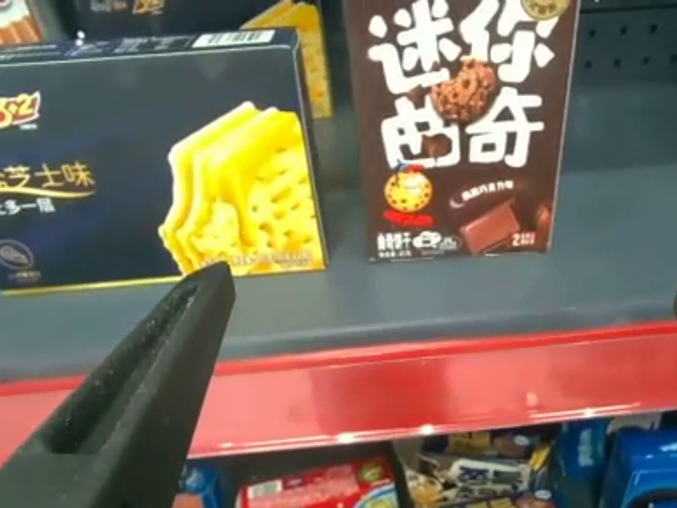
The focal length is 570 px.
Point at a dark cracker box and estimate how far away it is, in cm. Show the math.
Pixel: (113, 166)
Edge pixels: (84, 40), (104, 288)
Size in the image = √((104 - 84)² + (288 - 40)²) = 249 px
Actual size ≈ 11.1 cm
Distance = focal length · actual size / size in the image = 570 · 11.1 / 249 = 25.4 cm
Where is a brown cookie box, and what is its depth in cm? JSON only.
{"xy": [458, 122], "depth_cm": 23.9}
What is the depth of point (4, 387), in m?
0.235
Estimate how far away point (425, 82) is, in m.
0.227
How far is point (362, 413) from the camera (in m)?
0.242
